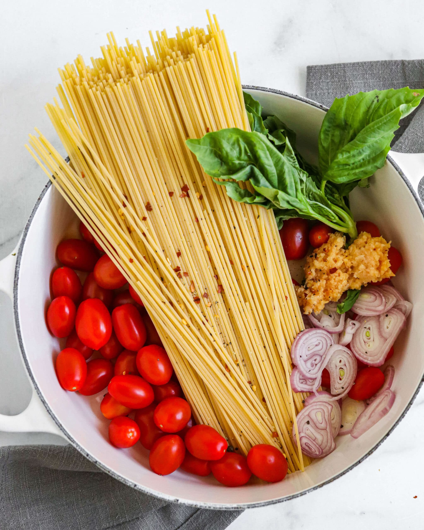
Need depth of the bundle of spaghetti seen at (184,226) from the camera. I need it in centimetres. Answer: Approximately 35.6cm
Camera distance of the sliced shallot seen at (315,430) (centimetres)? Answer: Approximately 36.1cm
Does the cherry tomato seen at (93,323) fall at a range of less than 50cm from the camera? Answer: Yes
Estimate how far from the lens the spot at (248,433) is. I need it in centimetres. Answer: Approximately 36.3cm
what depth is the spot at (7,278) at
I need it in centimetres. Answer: Approximately 34.7cm
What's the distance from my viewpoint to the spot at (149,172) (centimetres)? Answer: Approximately 34.9cm
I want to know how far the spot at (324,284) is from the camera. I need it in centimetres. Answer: Approximately 36.6cm
